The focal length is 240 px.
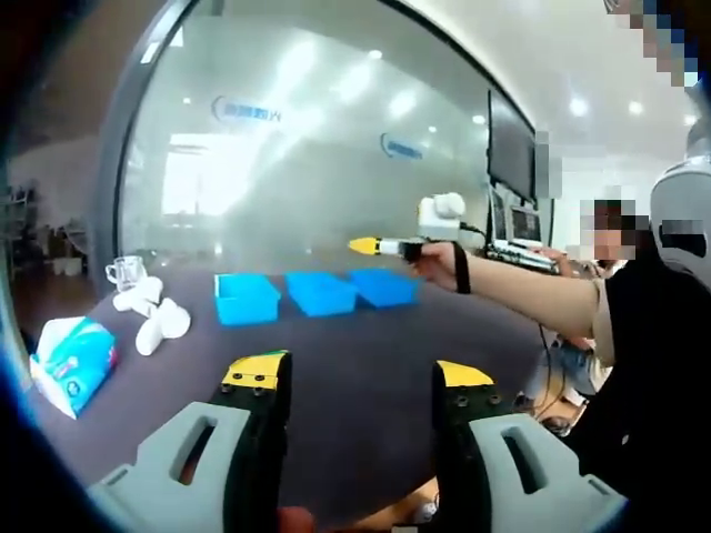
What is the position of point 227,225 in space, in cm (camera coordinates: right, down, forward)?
(-40.9, -9.1, 62.3)

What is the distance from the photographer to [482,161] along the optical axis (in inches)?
52.30

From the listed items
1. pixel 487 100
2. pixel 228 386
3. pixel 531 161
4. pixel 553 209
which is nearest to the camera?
pixel 228 386

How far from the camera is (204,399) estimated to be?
17.4 centimetres

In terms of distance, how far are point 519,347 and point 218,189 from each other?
33.18 inches

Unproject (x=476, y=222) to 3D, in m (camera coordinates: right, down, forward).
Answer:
(0.719, -0.214, 1.371)

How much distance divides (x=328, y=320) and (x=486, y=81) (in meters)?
2.008

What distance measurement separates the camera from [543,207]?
249.4 centimetres

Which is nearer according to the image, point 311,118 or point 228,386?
point 228,386

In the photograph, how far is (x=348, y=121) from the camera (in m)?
0.773

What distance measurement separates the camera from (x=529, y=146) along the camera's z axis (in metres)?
0.918

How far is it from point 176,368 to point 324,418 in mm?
200

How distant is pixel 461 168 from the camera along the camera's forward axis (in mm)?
1198

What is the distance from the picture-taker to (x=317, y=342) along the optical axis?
34.8cm

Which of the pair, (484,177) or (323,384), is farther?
(484,177)

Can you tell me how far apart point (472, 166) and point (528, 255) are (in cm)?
78.1

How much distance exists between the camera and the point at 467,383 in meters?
0.079
